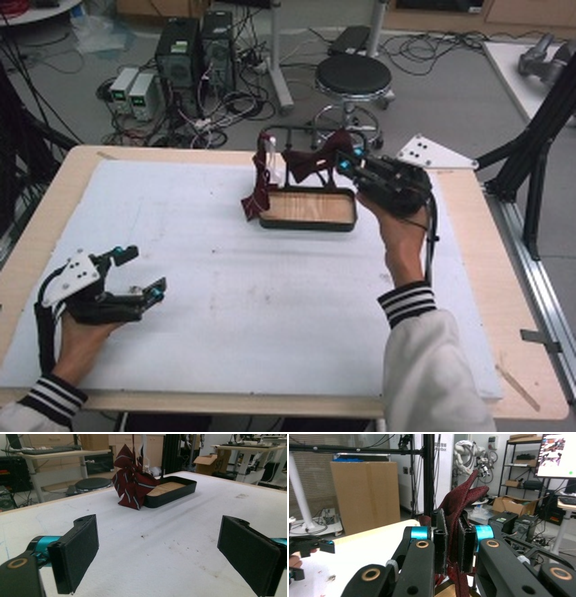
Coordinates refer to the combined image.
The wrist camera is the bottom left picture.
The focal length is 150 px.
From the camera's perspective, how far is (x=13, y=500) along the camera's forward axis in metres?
1.278

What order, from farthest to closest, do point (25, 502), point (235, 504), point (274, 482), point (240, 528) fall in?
point (274, 482) → point (25, 502) → point (235, 504) → point (240, 528)

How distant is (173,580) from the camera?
17.4 centimetres

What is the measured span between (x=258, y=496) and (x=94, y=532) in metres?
0.506

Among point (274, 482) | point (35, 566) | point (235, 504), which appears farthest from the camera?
point (274, 482)

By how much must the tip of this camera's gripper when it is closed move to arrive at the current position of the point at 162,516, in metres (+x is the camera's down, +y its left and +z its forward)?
(-0.005, -0.031, 0.197)

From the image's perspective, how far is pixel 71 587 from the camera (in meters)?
0.065

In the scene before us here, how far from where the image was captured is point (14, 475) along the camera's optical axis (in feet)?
6.285

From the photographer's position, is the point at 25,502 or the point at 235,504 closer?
the point at 235,504

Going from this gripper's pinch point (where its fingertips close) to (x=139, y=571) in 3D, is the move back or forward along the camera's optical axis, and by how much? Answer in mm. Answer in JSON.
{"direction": "forward", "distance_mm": 71}

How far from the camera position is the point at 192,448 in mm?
3323

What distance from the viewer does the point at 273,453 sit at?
2511 millimetres

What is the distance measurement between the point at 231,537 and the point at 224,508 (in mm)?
303

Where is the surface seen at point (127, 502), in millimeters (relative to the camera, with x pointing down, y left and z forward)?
(-29, 38, 346)

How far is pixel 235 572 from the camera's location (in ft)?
0.611

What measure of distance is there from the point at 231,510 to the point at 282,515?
0.360 ft

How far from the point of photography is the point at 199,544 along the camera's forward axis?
0.765 feet

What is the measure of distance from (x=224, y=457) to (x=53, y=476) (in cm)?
234.0

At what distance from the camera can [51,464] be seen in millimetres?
2032

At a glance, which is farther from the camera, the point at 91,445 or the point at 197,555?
the point at 91,445

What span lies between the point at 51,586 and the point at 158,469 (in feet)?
8.355

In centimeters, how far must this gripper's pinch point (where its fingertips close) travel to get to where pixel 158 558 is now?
10.5

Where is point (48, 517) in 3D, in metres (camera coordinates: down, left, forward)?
(0.005, 0.193, 0.296)

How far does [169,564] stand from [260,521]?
237 mm

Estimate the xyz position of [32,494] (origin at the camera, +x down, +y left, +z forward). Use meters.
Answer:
(-0.298, 1.547, 2.037)

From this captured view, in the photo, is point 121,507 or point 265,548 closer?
point 265,548

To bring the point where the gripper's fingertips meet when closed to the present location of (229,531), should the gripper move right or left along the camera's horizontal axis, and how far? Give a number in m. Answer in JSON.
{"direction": "right", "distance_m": 0.042}
